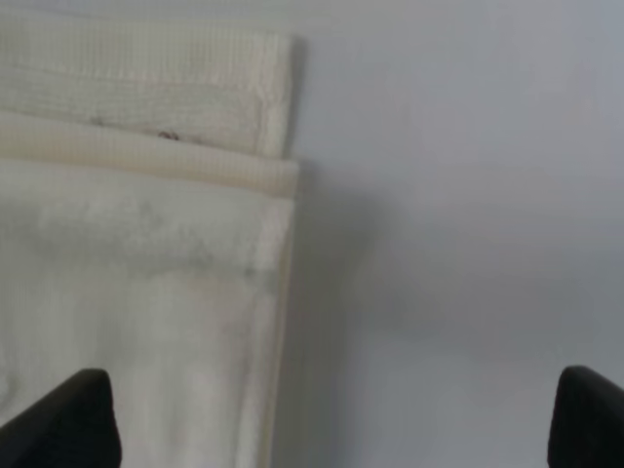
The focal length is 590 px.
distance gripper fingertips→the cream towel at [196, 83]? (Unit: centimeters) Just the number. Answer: 8
